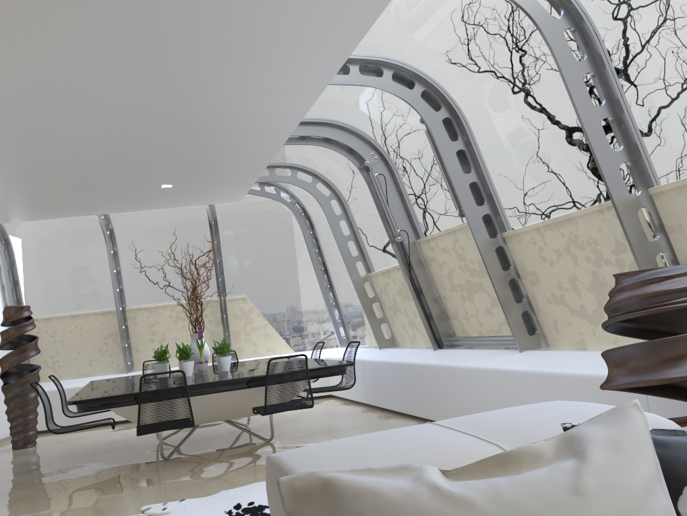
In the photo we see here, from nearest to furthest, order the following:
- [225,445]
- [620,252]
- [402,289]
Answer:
[620,252]
[225,445]
[402,289]

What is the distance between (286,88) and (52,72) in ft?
5.11

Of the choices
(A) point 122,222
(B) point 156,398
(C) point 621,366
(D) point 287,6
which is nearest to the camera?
(C) point 621,366

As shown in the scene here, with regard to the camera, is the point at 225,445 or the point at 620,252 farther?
the point at 225,445

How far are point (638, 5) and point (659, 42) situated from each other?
245 mm

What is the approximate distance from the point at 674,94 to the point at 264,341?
7.37m

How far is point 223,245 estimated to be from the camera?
936cm

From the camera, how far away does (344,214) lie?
315 inches

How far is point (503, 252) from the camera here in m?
5.19

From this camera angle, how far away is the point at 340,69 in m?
4.91

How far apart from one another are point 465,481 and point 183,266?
8.89 m

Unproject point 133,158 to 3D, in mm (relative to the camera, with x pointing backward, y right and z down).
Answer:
(-5682, -2000, -949)

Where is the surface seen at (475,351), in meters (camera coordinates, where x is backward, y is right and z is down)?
(-5.72, 1.26, 0.89)

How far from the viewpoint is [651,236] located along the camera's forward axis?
3.73 meters

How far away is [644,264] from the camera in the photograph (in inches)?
142

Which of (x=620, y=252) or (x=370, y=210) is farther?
(x=370, y=210)

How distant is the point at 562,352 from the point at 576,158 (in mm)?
1470

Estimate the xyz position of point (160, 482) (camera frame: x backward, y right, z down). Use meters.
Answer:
(-4.93, -1.51, 1.85)

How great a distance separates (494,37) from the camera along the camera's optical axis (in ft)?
13.9

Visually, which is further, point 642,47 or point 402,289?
point 402,289

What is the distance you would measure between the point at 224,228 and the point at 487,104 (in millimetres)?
5501

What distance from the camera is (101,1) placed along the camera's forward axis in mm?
3054

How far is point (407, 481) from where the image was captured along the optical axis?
0.90 meters
